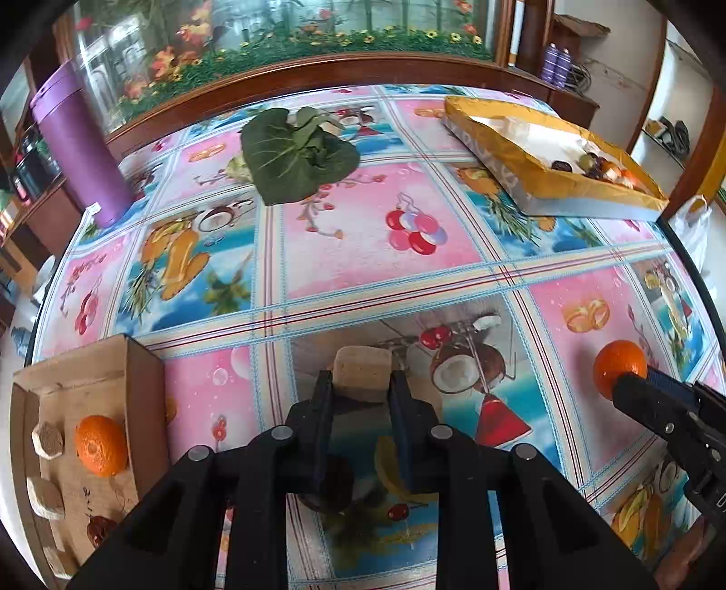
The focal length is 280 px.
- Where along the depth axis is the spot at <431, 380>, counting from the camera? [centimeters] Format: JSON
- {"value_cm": 13.1}
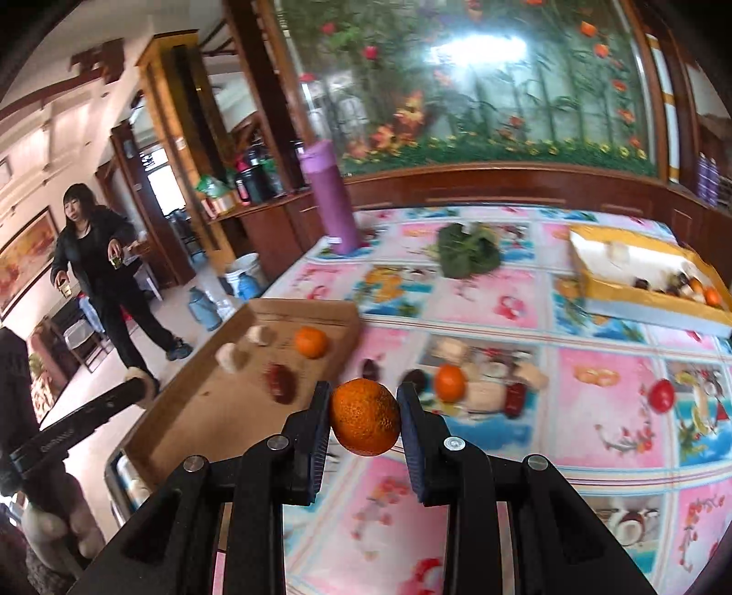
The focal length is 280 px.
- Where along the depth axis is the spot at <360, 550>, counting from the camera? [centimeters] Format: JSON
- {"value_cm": 15.2}
